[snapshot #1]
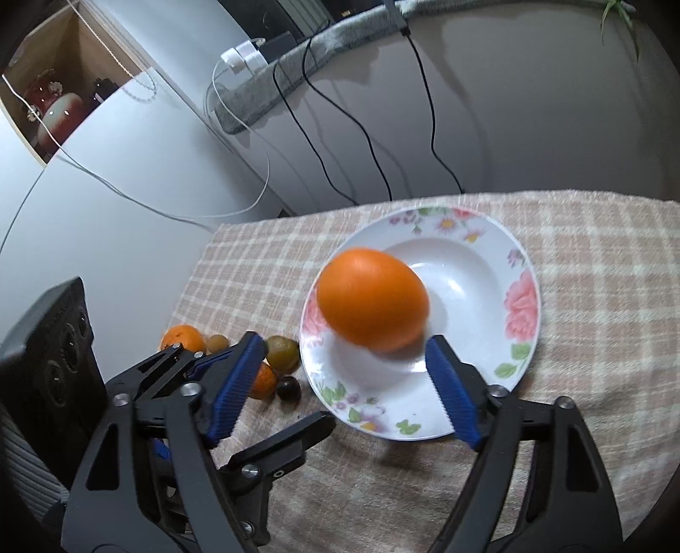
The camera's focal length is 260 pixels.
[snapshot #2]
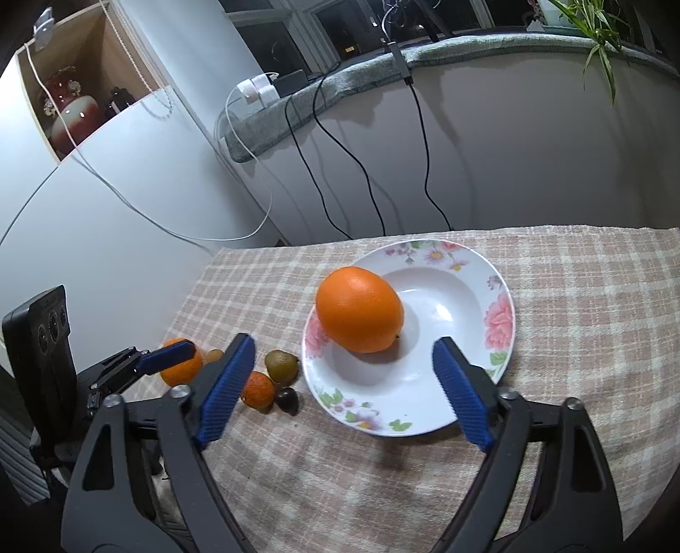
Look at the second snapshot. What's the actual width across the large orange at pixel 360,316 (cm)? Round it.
That'd be about 7 cm.
